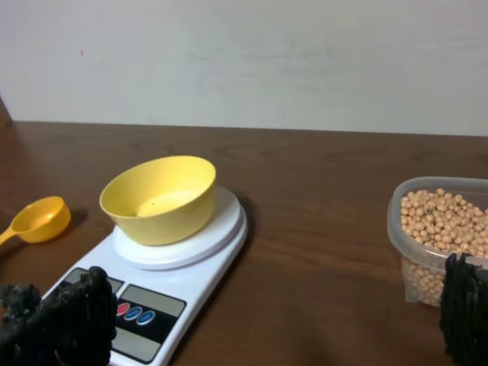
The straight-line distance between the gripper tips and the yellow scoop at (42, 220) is 44.0 cm.
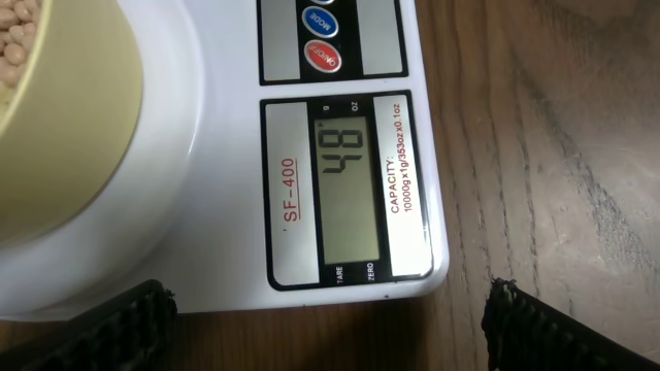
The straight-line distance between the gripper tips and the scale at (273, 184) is 4.5 cm.
